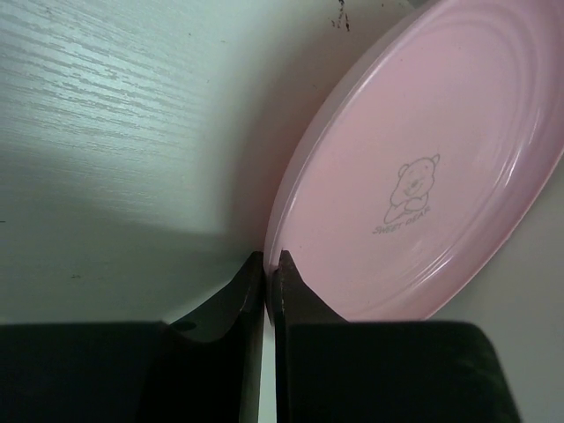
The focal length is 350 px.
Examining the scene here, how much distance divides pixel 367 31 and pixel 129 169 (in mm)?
118

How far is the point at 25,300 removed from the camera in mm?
98

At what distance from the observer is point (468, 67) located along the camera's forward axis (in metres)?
0.148

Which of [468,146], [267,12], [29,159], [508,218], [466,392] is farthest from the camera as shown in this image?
[508,218]

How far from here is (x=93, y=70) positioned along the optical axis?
0.092m

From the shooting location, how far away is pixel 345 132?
132mm

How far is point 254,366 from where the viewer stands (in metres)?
0.090

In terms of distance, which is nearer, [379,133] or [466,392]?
[466,392]

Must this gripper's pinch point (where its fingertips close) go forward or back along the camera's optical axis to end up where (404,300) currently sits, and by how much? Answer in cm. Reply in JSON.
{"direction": "forward", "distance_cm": 6.6}

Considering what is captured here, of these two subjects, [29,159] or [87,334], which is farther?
[29,159]

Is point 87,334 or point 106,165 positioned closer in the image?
point 87,334

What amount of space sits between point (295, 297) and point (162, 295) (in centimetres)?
5.9

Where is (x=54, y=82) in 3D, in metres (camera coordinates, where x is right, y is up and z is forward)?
(-0.058, 0.034, 0.088)

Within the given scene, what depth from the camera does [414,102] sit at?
5.66 inches

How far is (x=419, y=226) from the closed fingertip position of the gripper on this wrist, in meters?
0.094

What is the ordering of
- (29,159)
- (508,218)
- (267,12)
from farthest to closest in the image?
(508,218) > (267,12) > (29,159)

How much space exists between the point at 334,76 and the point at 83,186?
10.7 centimetres

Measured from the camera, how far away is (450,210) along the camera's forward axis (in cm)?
20.2

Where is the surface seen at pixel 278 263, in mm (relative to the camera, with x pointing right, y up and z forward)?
(-2, -18, 126)

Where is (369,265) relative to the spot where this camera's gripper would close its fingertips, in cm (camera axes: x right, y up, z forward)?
(5.2, -0.9, 4.0)

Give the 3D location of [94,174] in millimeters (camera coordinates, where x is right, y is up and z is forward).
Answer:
(-55, 12, 100)

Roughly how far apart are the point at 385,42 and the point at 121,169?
0.294ft

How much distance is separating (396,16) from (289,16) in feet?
0.212

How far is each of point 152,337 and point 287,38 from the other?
0.123 m

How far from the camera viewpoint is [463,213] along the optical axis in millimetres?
211

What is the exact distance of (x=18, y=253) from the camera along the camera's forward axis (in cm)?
9.4

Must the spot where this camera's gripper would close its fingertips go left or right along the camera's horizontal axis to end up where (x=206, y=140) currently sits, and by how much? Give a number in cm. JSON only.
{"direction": "left", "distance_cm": 2.1}
